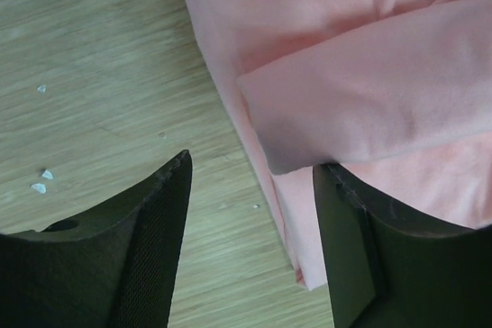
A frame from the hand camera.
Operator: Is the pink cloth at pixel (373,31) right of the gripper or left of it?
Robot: Right.
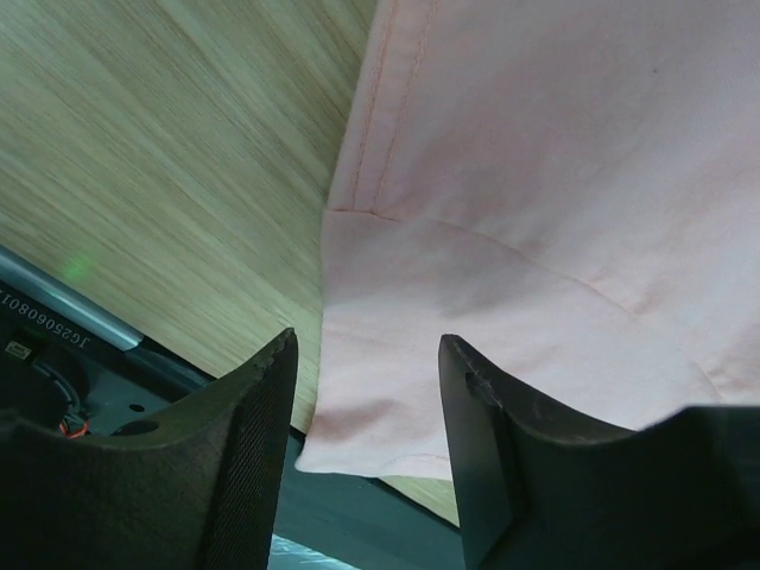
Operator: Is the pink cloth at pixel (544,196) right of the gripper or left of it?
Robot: Right.
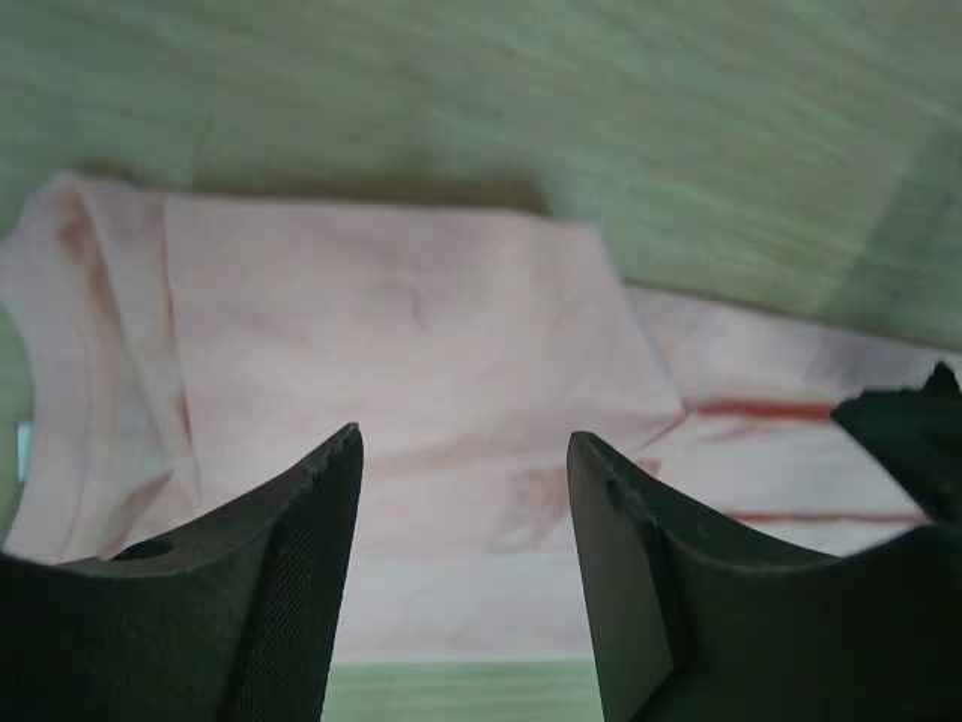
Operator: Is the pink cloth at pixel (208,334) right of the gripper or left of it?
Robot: Left.
